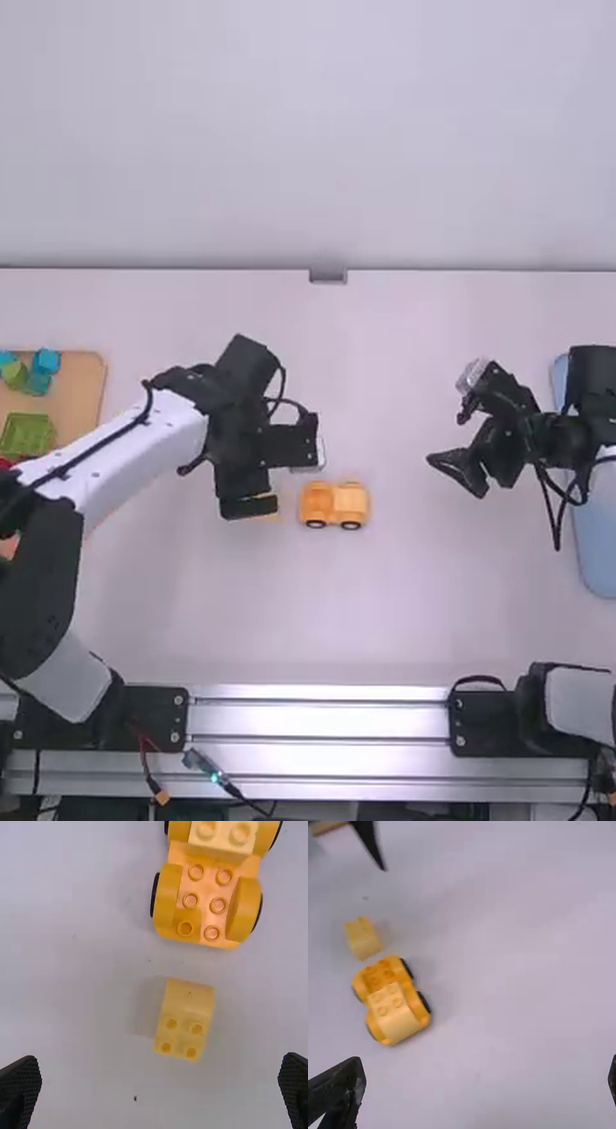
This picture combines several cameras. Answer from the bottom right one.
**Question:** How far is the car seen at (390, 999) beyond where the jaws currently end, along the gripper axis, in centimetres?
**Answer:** around 13.7 centimetres

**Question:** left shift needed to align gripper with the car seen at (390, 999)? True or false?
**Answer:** true

